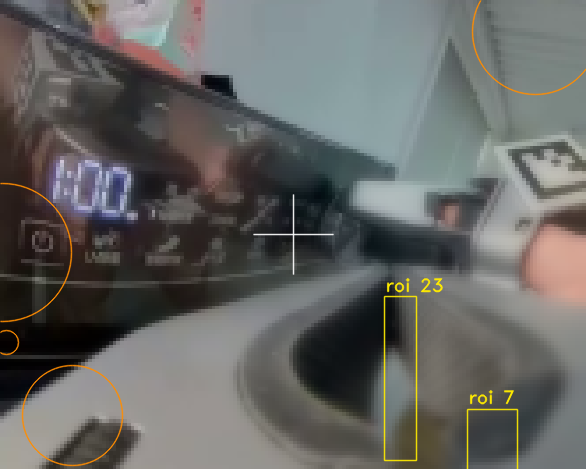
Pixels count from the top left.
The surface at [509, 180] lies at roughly 13 cm from the camera.
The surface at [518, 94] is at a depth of 249 cm.
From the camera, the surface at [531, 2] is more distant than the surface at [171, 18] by 75 cm.
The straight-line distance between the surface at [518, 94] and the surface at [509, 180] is 416 cm.
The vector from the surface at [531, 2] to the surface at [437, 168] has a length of 195 cm.
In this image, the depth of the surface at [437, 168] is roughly 262 cm.
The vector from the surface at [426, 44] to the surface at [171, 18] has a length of 177 cm.
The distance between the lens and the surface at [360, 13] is 93 cm.
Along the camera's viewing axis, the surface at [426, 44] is 131 cm out.
